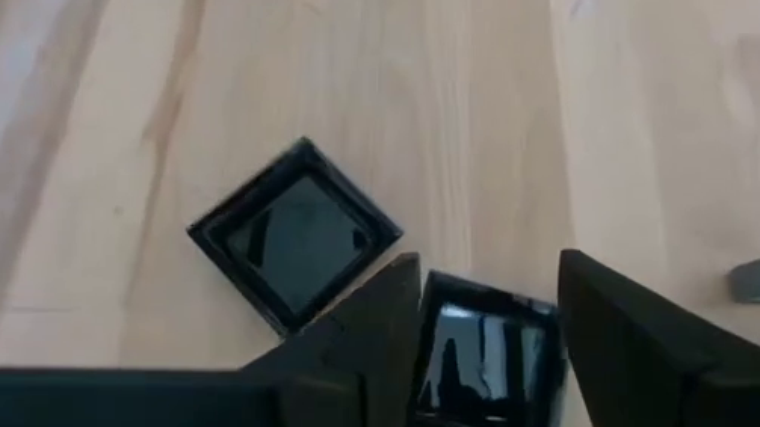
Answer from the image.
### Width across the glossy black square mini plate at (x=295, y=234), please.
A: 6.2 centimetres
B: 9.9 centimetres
A

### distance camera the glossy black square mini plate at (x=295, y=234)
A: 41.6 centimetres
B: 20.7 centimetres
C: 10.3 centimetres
B

